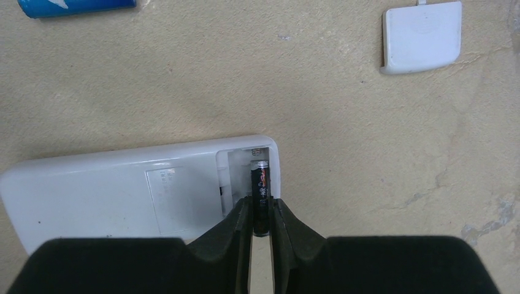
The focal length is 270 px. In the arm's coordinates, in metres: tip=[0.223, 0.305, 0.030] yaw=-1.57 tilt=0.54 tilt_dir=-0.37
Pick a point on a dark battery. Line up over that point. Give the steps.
Dark battery: pixel (260, 179)
Where the gripper would land: (261, 197)
Gap right in the image: about -0.001 m
Gap up in the image: about 0.013 m
Image right, in the arm's axes = (cos(yaw), sin(yaw)) = (cos(-1.57), sin(-1.57)) = (0.001, -1.000)
Image up, in the arm's axes = (-sin(yaw), cos(yaw)) = (1.000, 0.001)
Move = gap right * image right + gap up * image up = -0.001 * (0.001, -1.000) + 0.013 * (1.000, 0.001) = (0.013, 0.001) m
Target = tip + move = (0.223, 0.305) + (0.013, 0.001) = (0.236, 0.306) m
Distance to move = sqrt(0.013^2 + 0.001^2) = 0.013 m
Lined up already (within 0.02 m)? 0.013 < 0.02, so yes
